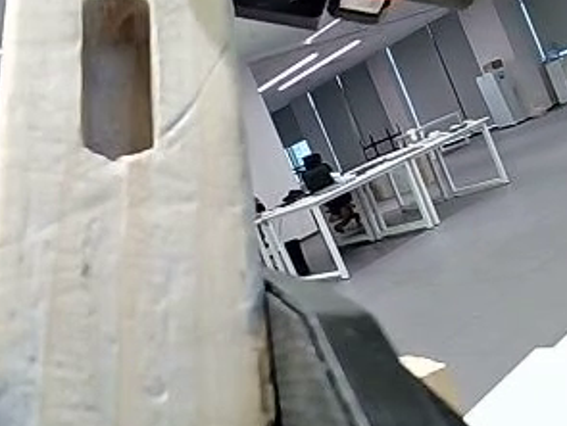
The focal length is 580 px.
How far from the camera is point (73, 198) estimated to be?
80 millimetres

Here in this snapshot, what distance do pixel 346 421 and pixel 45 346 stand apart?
3.9 centimetres

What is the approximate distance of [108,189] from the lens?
8.2 cm

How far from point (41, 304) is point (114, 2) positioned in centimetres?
5.2

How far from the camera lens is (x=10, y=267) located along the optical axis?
0.242 ft

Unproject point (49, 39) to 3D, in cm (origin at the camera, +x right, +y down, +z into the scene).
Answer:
(-3.6, -2.7, 8.8)

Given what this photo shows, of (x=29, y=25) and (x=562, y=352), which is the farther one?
(x=562, y=352)

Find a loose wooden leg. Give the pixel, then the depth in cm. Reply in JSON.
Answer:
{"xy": [112, 254], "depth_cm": 7.8}

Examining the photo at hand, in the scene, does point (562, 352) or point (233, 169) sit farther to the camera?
point (562, 352)

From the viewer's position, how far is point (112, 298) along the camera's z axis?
75 millimetres

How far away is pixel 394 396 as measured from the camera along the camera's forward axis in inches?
2.53

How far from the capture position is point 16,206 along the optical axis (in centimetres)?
7.7

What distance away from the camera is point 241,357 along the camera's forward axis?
3.03 inches

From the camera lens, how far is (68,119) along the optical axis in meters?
0.08

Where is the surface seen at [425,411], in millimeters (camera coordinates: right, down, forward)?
(15, 21, 64)

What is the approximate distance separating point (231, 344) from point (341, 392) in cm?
1.9
